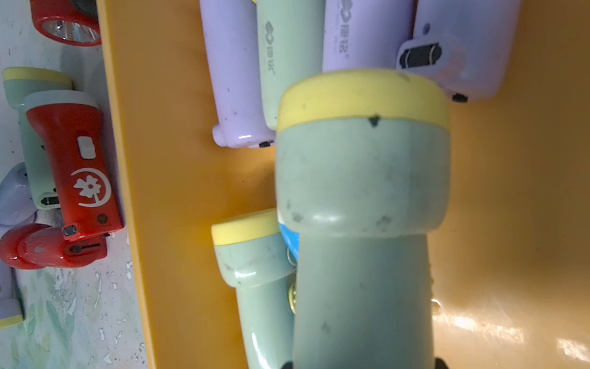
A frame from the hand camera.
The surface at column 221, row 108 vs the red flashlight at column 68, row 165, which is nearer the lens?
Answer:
The surface at column 221, row 108
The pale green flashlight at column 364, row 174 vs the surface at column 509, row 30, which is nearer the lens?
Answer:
The pale green flashlight at column 364, row 174
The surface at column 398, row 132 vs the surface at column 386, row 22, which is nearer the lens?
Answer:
The surface at column 398, row 132
